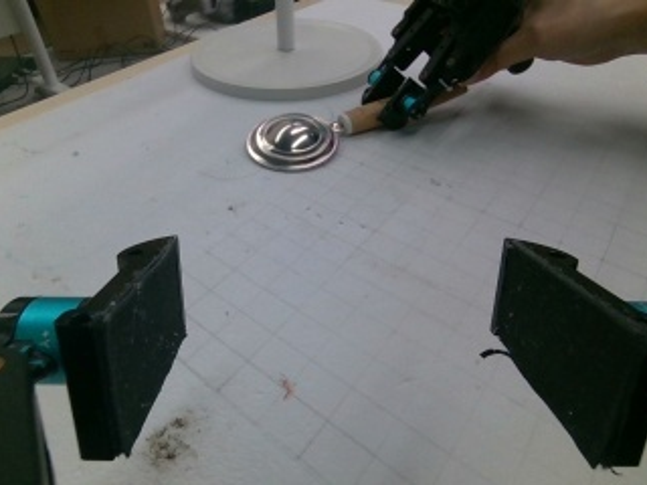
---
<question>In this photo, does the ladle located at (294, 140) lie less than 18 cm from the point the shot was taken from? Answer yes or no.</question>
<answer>No</answer>
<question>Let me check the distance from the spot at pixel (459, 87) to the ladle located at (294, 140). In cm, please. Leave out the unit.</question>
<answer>14.5</answer>
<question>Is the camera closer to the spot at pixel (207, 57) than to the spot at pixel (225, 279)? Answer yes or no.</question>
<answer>No</answer>
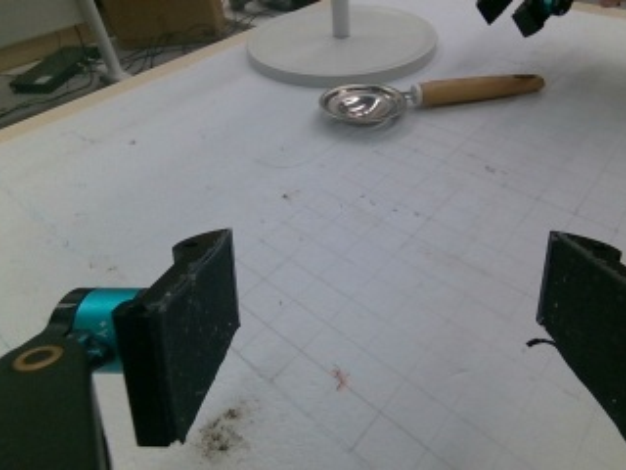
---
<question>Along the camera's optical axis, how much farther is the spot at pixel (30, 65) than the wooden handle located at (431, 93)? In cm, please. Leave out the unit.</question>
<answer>157.9</answer>
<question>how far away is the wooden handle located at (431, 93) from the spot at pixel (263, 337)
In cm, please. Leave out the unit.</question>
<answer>24.8</answer>
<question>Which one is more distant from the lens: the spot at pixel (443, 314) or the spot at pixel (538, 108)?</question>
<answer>spot at pixel (538, 108)</answer>
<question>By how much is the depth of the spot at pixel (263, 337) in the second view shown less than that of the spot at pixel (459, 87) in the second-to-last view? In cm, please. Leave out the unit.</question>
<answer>15.6</answer>
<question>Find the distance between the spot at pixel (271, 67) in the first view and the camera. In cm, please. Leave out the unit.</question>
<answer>43.7</answer>
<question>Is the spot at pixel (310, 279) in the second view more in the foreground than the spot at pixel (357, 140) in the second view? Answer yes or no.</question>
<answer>Yes</answer>
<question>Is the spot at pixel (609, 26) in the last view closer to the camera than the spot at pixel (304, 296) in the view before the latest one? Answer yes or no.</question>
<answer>No</answer>
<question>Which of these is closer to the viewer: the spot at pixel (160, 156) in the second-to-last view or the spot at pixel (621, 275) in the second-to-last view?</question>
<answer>spot at pixel (621, 275) in the second-to-last view</answer>
